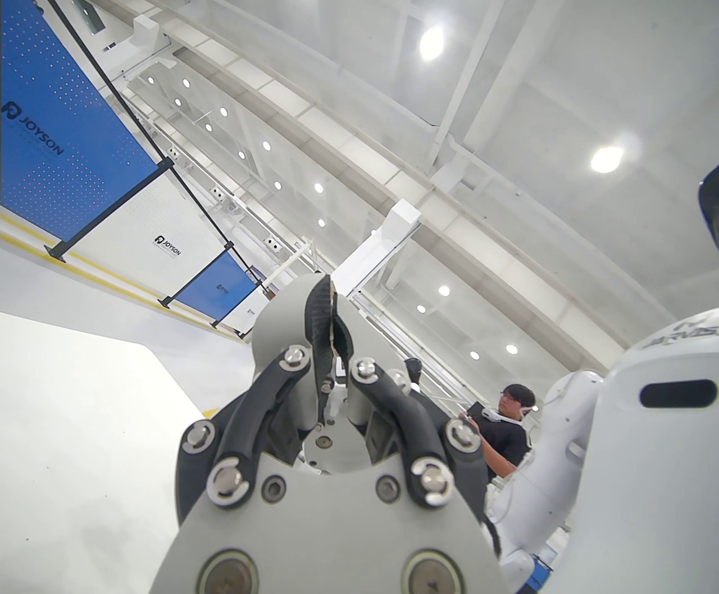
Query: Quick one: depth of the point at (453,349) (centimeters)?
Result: 685.9 centimeters.
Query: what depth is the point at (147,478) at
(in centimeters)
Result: 35.7 centimeters.
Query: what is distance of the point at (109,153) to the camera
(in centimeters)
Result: 163.8 centimeters.
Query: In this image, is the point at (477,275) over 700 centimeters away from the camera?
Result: No.
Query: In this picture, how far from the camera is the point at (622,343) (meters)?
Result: 4.468 meters.
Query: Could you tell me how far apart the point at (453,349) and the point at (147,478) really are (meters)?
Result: 7.309 meters.
